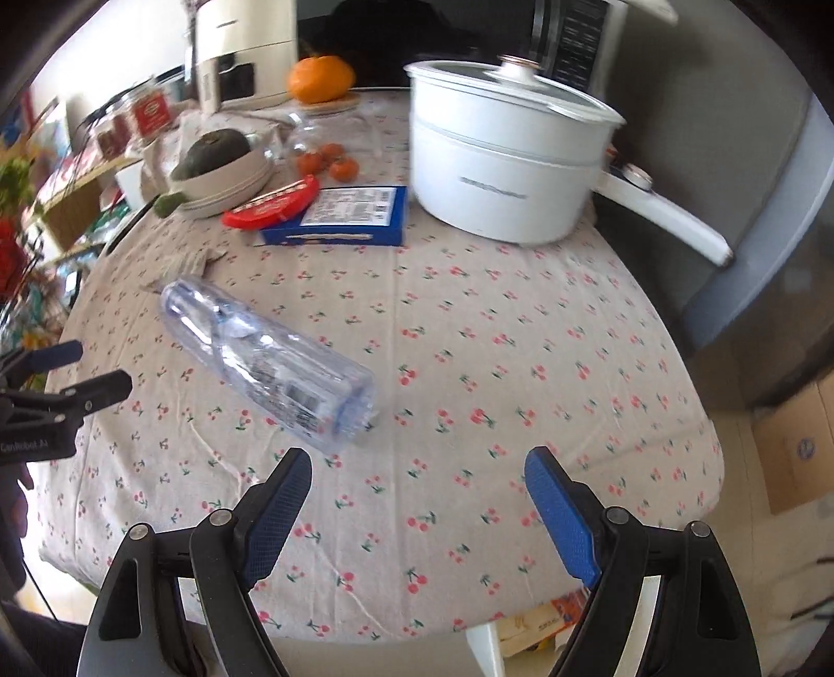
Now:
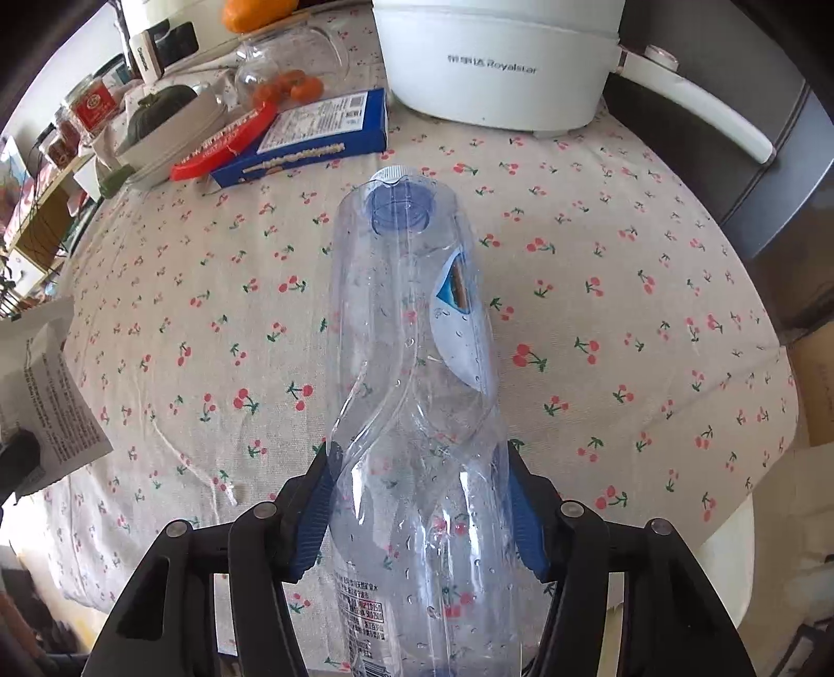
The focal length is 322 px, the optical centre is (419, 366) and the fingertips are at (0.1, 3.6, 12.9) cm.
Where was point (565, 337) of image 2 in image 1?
[509, 406]
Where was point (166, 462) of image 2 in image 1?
[198, 455]
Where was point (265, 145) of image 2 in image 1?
[308, 219]
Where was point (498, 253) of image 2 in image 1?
[471, 343]
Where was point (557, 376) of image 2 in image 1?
[500, 432]
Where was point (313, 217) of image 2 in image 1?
[341, 292]
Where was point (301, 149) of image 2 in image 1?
[337, 231]
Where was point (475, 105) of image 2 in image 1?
[476, 219]
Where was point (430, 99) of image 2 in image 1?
[443, 208]
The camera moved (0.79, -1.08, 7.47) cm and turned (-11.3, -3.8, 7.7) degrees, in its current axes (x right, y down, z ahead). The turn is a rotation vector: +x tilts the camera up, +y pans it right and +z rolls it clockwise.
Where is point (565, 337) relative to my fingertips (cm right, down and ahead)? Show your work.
Same point in image 1: (509, 406)
Lens distortion: too large to triangulate
Depth by eye ≈ 15.7 cm
Right of the camera ≈ 7.7 cm
Down from the camera ≈ -1.6 cm
Offset = (right, down, depth) − fingertips = (7.7, -1.6, 15.7) − (0.1, 3.6, 12.9) = (7.6, -5.2, 2.8) cm
Between the fingers? no
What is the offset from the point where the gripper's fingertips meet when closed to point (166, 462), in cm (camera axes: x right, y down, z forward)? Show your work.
Same point in image 1: (198, 455)
Lens distortion: too large to triangulate
Depth by eye ≈ 14.7 cm
Right of the camera ≈ -15.7 cm
Down from the camera ≈ 5.9 cm
Offset = (right, down, depth) − fingertips = (-15.7, 5.9, 14.7) − (0.1, 3.6, 12.9) = (-15.8, 2.3, 1.8) cm
Between the fingers? no
